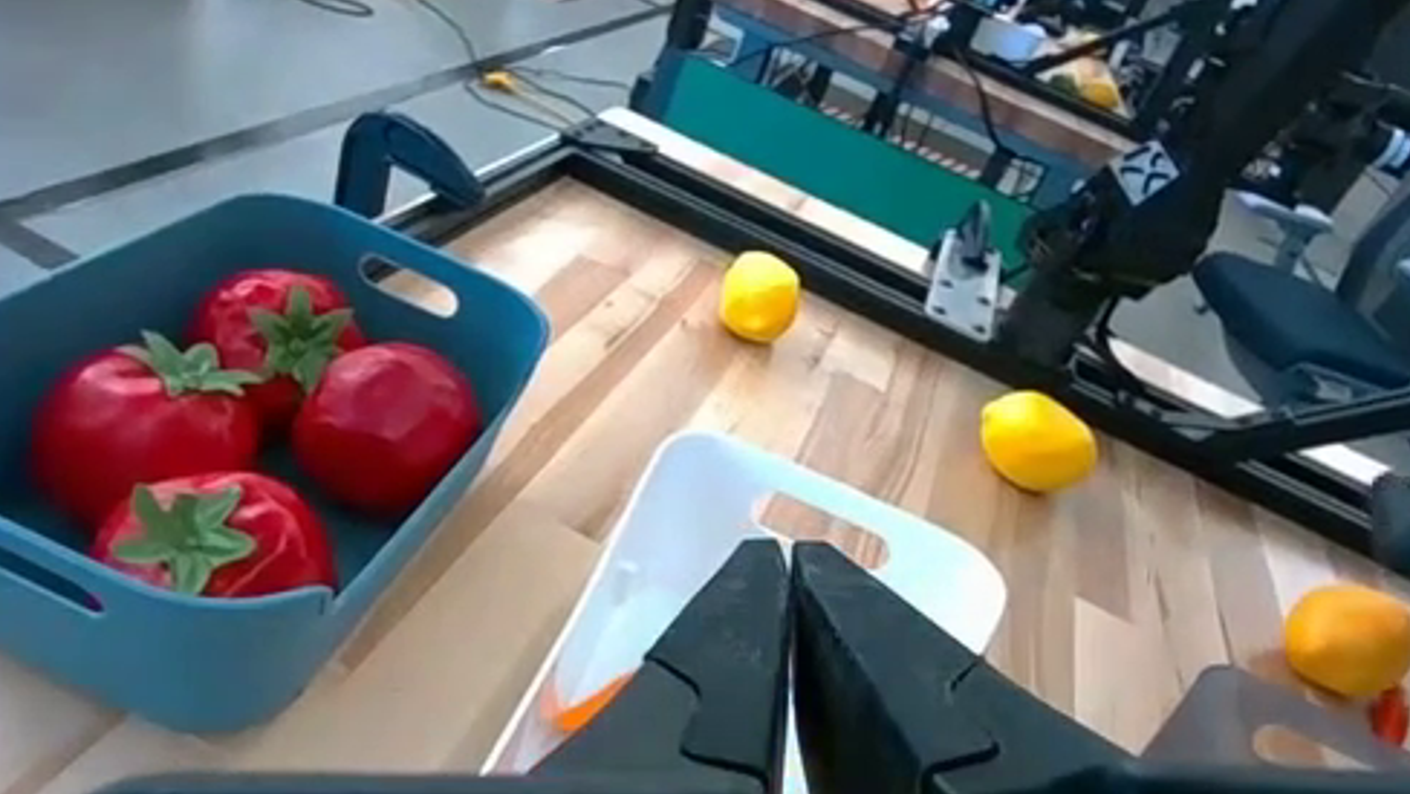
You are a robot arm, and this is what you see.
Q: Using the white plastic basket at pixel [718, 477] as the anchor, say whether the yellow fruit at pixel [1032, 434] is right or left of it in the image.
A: right
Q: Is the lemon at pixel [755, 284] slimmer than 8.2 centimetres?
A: yep
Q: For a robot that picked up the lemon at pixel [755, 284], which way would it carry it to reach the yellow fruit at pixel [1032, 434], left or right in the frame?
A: right
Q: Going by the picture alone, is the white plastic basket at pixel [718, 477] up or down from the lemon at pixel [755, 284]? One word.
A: down
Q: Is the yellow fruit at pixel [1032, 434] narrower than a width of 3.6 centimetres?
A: nope
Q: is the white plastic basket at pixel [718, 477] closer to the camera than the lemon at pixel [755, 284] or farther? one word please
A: closer
